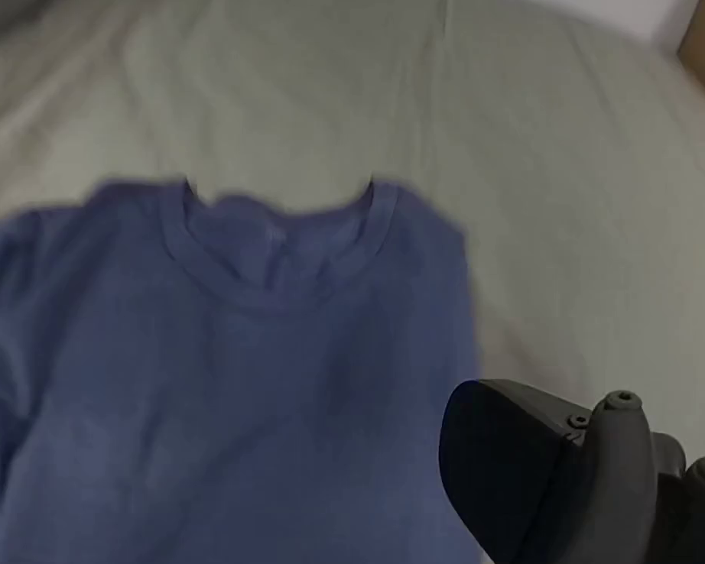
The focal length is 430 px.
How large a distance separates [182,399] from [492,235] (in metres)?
0.274

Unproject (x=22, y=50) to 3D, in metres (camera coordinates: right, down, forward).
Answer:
(-0.388, -0.271, 0.357)

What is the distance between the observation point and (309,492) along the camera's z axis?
0.221 meters

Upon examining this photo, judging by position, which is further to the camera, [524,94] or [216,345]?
[524,94]

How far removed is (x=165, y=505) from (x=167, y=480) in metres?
0.014

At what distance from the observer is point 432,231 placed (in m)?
0.326

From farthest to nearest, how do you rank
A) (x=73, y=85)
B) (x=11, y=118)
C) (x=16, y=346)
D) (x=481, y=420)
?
(x=73, y=85) → (x=11, y=118) → (x=16, y=346) → (x=481, y=420)

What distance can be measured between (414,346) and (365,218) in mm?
108

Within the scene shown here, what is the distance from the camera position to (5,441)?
0.178m

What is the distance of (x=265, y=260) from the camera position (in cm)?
29.2

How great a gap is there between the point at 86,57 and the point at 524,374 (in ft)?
1.728

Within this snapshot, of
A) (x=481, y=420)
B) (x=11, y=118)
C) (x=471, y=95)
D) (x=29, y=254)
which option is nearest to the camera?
(x=481, y=420)

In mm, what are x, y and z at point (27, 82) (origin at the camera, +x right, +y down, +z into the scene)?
(-338, -204, 331)

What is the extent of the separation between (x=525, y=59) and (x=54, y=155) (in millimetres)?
654

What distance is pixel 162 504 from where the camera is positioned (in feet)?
0.654

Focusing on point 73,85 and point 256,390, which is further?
point 73,85

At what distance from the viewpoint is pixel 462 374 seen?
0.272 meters

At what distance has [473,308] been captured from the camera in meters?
0.320

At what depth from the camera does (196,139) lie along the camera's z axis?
0.343 metres

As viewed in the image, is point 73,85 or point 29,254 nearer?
point 29,254

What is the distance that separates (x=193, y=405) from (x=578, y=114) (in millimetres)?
580

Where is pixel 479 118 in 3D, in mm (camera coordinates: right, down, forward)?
(151, -172, 463)

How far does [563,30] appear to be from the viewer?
0.734m
